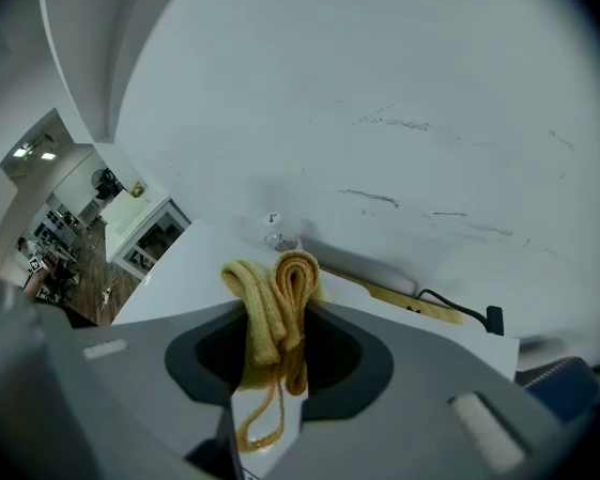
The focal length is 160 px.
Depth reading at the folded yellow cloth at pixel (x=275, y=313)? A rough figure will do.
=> 0.08 m
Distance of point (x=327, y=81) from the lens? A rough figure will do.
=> 0.12 m
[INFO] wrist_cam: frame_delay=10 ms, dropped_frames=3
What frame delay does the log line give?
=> 10 ms
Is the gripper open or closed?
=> Closed on something
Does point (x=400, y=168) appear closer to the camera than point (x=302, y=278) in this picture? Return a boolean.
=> false
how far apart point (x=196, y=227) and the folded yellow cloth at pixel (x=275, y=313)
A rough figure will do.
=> 0.22 m
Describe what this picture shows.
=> A gripper holds a folded yellow cloth over a white surface beside a scuffed white wall, with a room with a wooden floor visible to the left.
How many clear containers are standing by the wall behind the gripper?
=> There is one clear container by the wall.
